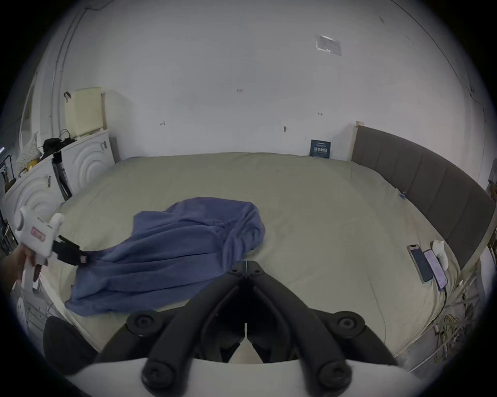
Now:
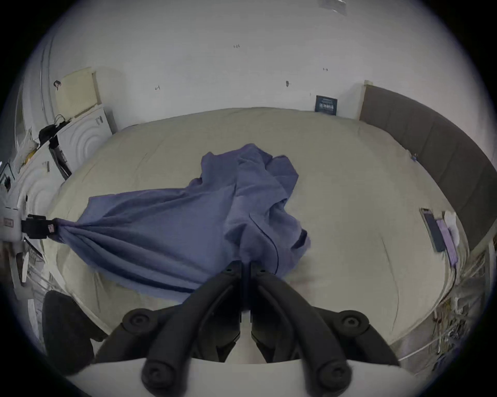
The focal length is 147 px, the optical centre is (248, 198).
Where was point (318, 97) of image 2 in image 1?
[312, 141]
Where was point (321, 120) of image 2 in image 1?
[316, 166]
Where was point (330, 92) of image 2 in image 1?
[324, 136]
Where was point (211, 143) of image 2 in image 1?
[216, 194]
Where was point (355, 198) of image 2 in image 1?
[346, 249]
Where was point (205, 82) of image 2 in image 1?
[208, 123]
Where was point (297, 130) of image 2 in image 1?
[295, 181]
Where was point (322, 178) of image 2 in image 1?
[318, 232]
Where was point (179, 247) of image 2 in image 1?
hidden
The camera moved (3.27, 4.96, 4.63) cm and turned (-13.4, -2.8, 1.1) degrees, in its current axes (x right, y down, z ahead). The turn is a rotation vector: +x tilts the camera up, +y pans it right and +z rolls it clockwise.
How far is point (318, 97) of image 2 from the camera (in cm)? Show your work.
Same point in image 1: (312, 141)
Lens distortion: too large to triangulate
Depth ≈ 81.4 cm
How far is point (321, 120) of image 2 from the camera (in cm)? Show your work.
Same point in image 1: (316, 166)
Lens distortion: too large to triangulate
Depth ≈ 64.0 cm
